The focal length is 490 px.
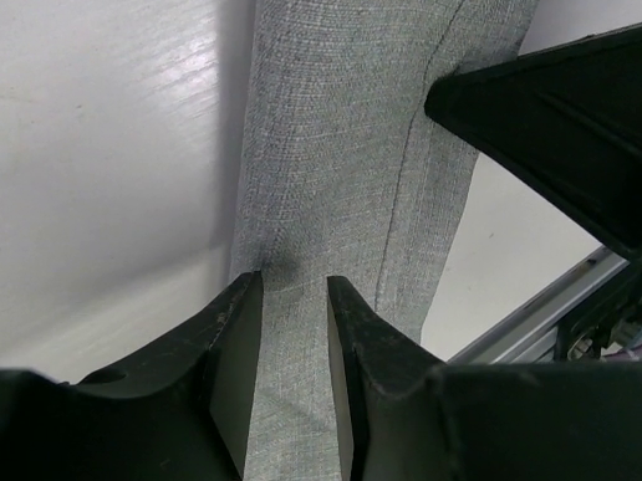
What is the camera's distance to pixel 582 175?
141 millimetres

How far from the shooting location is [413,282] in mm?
198

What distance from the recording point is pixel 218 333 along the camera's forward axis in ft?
0.310

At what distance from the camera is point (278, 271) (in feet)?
0.527

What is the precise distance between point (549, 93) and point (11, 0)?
139mm

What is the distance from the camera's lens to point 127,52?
0.385ft

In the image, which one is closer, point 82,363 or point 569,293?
point 82,363

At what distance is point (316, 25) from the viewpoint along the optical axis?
125 mm

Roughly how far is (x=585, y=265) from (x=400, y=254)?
207 mm

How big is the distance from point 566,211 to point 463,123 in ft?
0.136

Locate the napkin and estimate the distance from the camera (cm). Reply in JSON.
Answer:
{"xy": [371, 111], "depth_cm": 15.0}

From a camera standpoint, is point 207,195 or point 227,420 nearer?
point 227,420

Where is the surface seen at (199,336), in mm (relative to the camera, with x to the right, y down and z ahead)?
(-23, 18, 94)

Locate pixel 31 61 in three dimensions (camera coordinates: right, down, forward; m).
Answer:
(-0.066, -0.041, 0.108)

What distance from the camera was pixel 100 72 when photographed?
0.116 m

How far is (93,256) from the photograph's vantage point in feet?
0.455
